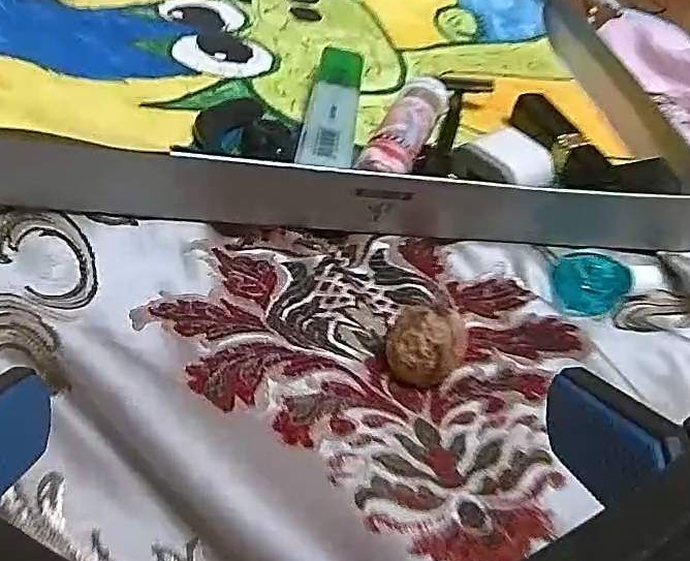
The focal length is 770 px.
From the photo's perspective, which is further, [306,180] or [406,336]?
[306,180]

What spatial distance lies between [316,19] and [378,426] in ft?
0.970

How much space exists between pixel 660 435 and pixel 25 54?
0.989 ft

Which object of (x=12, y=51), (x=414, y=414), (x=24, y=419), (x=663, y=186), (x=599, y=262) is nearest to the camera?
(x=24, y=419)

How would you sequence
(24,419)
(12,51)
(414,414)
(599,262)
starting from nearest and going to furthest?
(24,419), (414,414), (12,51), (599,262)

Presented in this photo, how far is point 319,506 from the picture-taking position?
0.720 ft

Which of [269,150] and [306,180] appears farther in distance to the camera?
[269,150]

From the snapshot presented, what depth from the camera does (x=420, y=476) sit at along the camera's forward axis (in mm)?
243

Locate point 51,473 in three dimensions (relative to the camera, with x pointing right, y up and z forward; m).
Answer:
(-0.081, -0.056, 0.201)

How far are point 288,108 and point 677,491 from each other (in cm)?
33.0

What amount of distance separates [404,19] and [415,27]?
0.034 feet

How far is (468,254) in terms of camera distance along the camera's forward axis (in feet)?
1.101

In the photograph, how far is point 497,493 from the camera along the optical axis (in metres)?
0.243

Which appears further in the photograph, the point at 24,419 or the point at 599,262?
the point at 599,262

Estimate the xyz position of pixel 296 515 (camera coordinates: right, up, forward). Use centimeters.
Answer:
(-1.3, -6.6, 21.1)

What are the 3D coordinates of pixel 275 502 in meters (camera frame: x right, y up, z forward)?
(-0.019, -0.063, 0.211)

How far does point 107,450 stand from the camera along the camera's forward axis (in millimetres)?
212

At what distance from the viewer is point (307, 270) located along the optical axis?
0.310 m

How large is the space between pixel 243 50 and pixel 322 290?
0.179 m

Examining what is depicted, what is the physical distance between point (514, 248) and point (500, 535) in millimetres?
153

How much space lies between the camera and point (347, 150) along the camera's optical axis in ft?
1.120

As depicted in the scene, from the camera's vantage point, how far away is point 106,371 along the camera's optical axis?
224mm

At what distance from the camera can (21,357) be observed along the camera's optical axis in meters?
0.227
